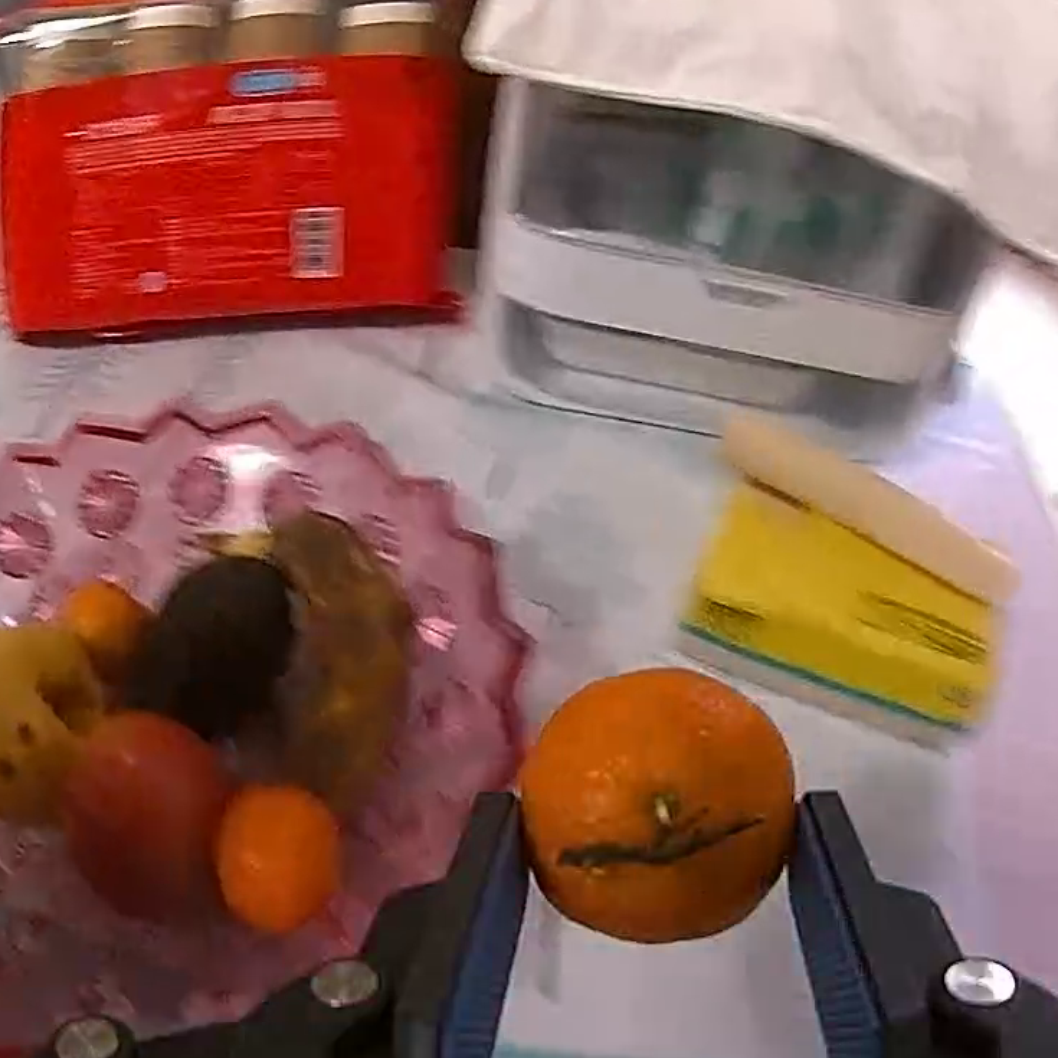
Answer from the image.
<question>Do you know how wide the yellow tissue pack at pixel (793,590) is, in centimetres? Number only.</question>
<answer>6.9</answer>
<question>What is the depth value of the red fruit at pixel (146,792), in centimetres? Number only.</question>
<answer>22.7</answer>
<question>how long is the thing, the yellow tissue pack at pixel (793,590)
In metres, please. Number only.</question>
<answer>0.130</answer>
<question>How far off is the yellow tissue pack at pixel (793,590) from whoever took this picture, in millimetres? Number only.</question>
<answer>351</answer>
